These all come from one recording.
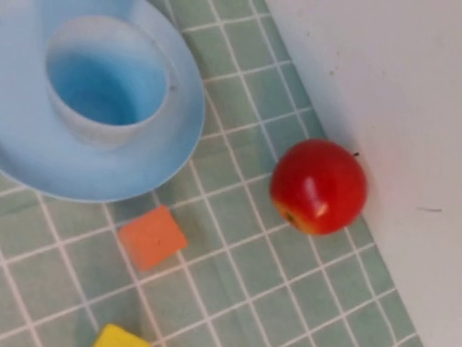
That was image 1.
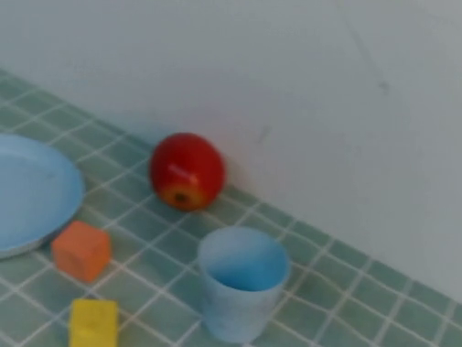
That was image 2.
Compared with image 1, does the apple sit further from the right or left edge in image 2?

right

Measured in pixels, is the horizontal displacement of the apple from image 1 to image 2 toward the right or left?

left

